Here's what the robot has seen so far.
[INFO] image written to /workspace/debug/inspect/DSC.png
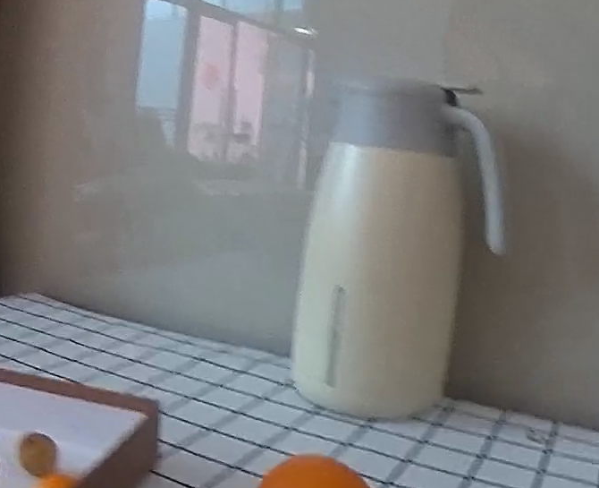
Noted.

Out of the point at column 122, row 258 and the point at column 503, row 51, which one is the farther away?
the point at column 122, row 258

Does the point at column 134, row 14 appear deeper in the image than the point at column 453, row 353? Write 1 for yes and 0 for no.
1

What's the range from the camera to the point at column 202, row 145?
~71.8 centimeters

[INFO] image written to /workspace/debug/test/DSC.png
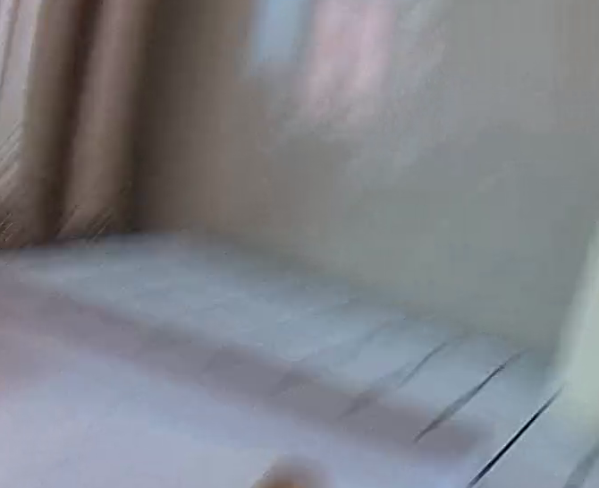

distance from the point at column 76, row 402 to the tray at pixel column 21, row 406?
~2.9 centimeters

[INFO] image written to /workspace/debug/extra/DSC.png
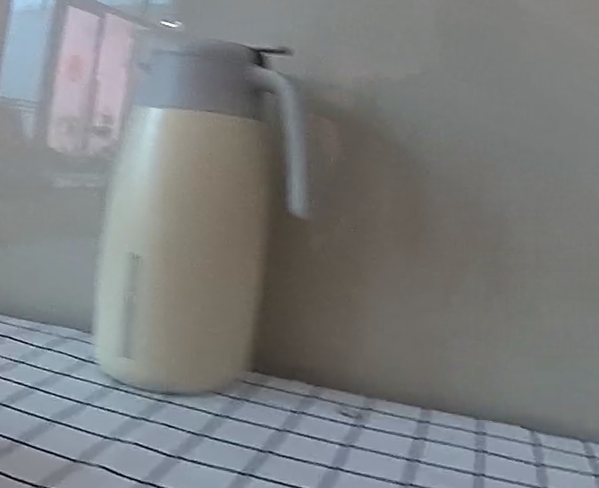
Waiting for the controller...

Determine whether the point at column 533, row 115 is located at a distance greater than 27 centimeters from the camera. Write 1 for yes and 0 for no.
1

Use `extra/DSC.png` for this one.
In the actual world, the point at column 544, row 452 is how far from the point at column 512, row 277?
~14.8 centimeters

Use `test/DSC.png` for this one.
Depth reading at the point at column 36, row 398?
~31.8 centimeters

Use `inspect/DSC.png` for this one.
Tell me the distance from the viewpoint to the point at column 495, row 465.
~45.3 centimeters

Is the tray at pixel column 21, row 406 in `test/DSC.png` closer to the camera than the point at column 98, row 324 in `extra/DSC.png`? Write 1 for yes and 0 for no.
1

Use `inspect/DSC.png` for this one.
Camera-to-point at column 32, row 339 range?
~64.6 centimeters

